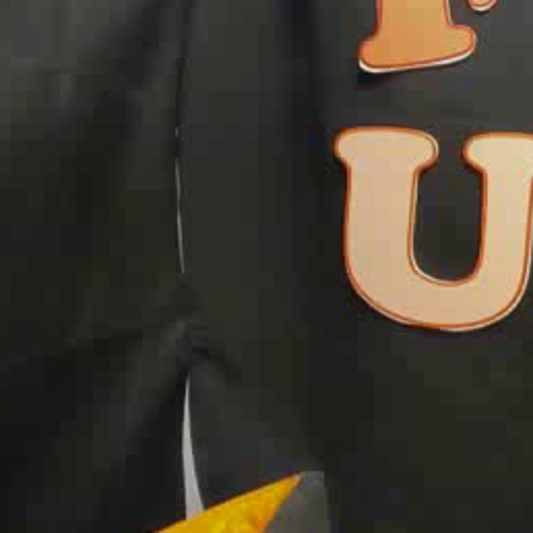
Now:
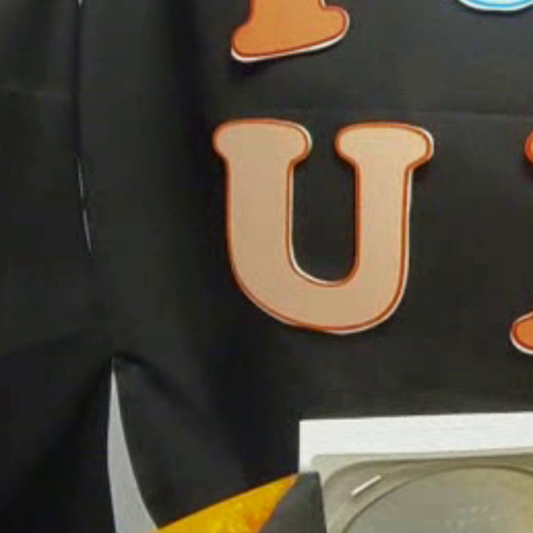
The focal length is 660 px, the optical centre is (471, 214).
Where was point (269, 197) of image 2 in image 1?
[392, 200]
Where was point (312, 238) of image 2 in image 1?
[434, 240]
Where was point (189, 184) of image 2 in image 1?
[296, 186]
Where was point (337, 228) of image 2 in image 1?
[461, 230]
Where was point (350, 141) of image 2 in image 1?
[478, 149]
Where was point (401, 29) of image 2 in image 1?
[523, 48]
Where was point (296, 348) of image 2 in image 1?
[402, 344]
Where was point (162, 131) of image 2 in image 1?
[275, 134]
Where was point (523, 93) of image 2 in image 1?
out of view
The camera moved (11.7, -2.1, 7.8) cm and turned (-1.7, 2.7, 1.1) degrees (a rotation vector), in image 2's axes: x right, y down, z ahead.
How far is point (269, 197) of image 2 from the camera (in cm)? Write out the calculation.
Same point in image 1: (392, 200)
Lens distortion: too large to triangulate
Estimated depth ≈ 84.5 cm
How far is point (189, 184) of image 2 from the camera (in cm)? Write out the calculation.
Same point in image 1: (296, 186)
Lens distortion: too large to triangulate
Estimated depth ≈ 89.2 cm
